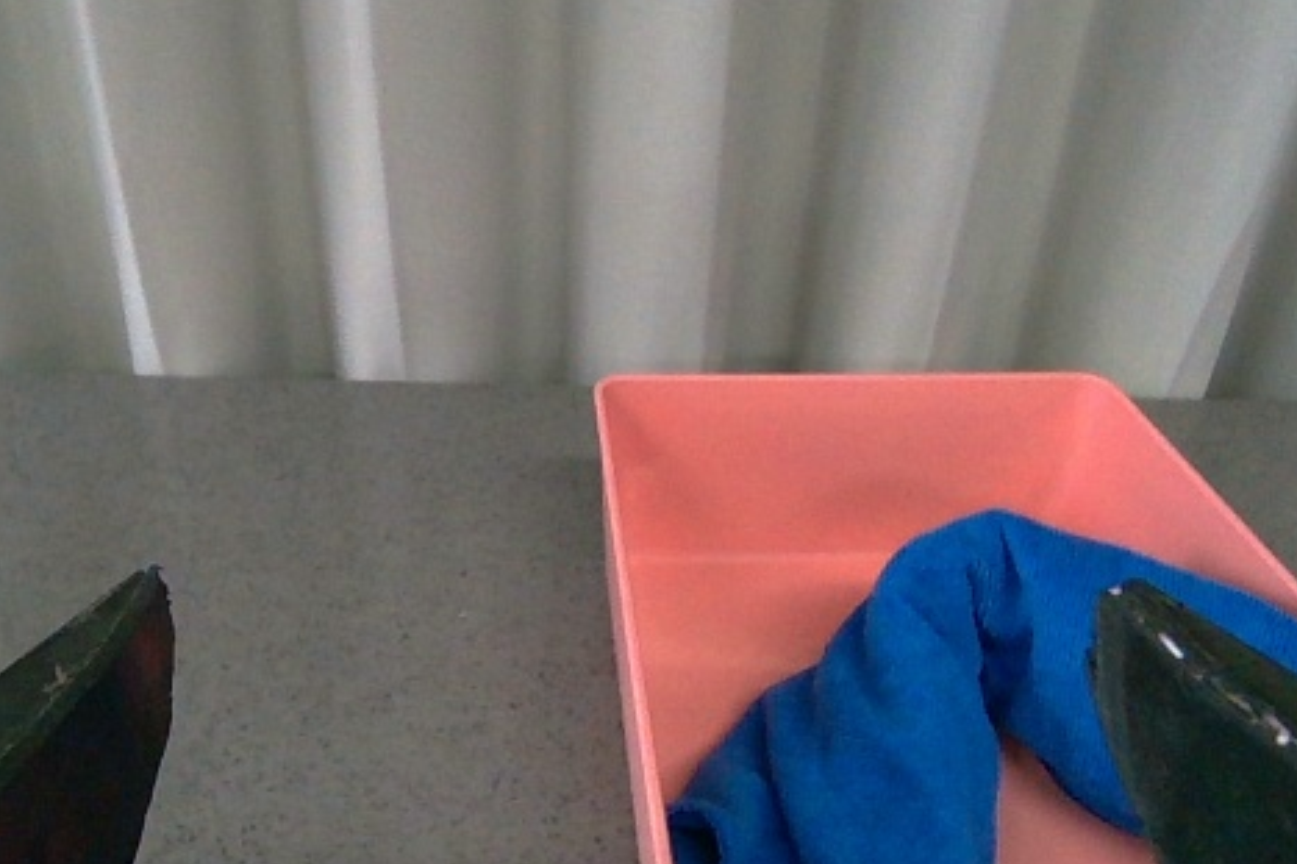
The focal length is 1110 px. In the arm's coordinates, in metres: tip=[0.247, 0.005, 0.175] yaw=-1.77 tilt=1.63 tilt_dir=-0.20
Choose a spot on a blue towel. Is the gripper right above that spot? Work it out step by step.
Blue towel: pixel (901, 779)
Going straight down, the gripper lands: below the image
Error right in the image ≈ 0.106 m
Error up in the image ≈ 0.176 m
Image right, in the arm's axes = (cos(yaw), sin(yaw)) = (cos(-1.77), sin(-1.77)) = (-0.198, -0.980)
Image up, in the arm's axes = (-sin(yaw), cos(yaw)) = (0.980, -0.198)
Move = error right · image right + error up · image up = 0.106 · (-0.198, -0.980) + 0.176 · (0.980, -0.198) = (0.151, -0.139) m
New position = tip + move = (0.247, 0.005) + (0.151, -0.139) = (0.398, -0.134) m
Distance to move = √(0.151² + (-0.139)²) = 0.205 m
Lined up (within 0.02 m)? 0.205 ≥ 0.02, so no
